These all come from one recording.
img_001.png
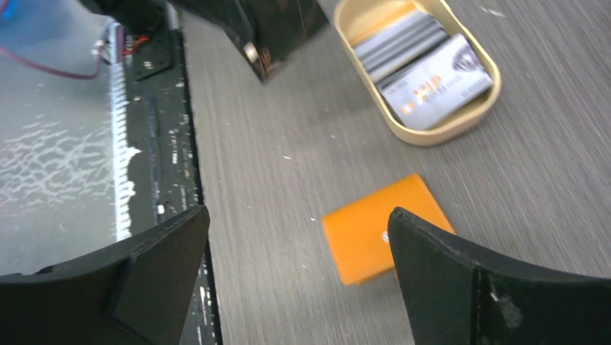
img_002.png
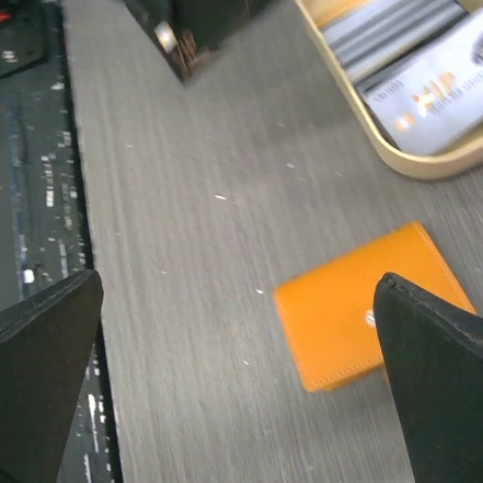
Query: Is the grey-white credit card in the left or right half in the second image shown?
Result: right
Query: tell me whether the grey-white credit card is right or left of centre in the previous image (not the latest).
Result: right
